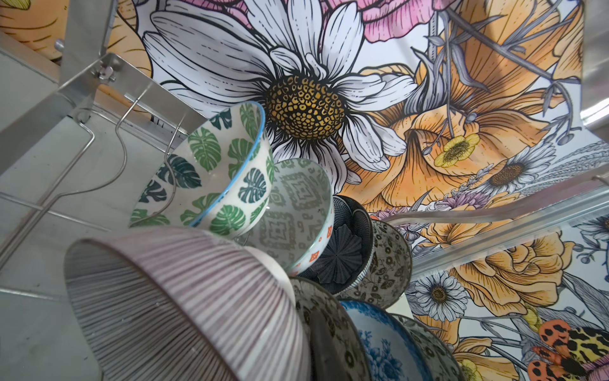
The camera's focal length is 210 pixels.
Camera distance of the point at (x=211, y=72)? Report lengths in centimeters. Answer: 23.6
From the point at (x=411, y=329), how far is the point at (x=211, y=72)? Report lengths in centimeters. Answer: 33.7
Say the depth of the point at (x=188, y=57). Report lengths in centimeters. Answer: 22.5
